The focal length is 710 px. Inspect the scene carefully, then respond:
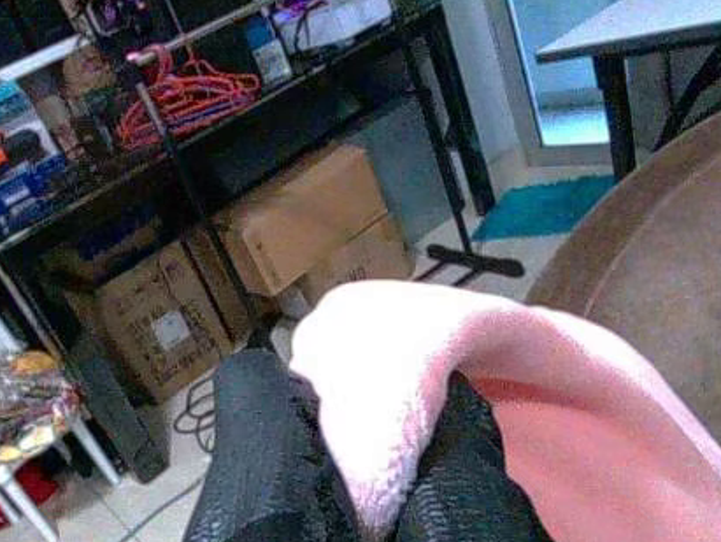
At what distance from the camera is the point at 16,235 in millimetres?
1365

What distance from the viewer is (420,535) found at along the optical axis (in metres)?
0.061

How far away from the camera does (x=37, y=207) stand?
1494mm

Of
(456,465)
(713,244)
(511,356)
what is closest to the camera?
(456,465)

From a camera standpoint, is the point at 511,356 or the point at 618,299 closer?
the point at 511,356

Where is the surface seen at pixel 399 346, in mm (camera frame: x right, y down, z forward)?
(4, 8, 76)

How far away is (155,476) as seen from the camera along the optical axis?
159.4 centimetres

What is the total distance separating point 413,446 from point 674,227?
0.617 meters

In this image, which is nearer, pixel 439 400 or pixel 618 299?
pixel 439 400

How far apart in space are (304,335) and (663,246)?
597 millimetres

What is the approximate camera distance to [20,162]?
1713mm

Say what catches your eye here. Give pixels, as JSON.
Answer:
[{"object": "pink fabric", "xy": [555, 465]}]

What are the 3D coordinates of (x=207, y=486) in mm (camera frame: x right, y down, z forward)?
(-14, 20, 65)

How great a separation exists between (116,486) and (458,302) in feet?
5.619

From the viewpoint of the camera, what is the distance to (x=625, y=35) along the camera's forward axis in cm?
90.9

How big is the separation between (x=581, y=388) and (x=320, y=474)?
5.9cm

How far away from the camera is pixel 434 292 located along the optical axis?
89mm

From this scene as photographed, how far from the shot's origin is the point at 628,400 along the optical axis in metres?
0.112
